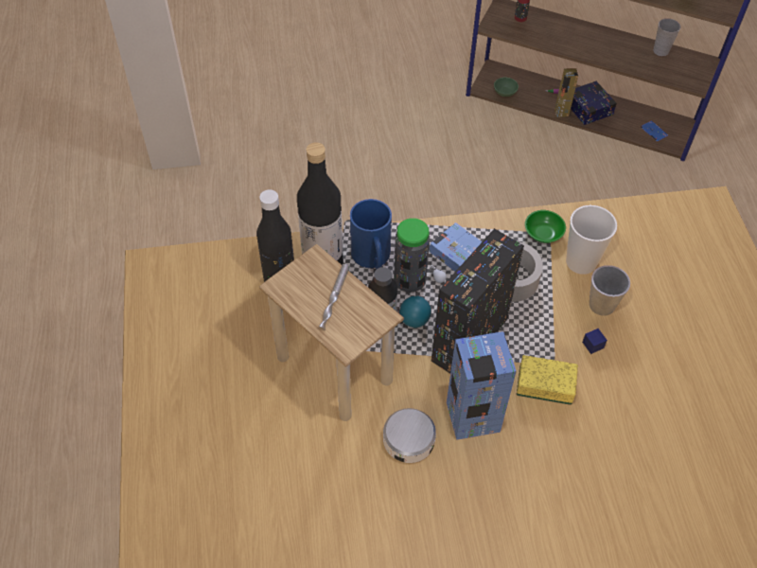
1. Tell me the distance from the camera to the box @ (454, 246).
1.7 metres
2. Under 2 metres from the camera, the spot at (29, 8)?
No
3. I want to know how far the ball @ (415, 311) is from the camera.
1.6 metres
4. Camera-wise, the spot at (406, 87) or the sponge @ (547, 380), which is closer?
The sponge @ (547, 380)
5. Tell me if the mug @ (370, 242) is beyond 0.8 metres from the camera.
Yes
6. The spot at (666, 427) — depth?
1.5 metres
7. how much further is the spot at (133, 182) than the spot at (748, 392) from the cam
1.5 metres
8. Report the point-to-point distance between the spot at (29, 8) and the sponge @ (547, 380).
2.9 metres
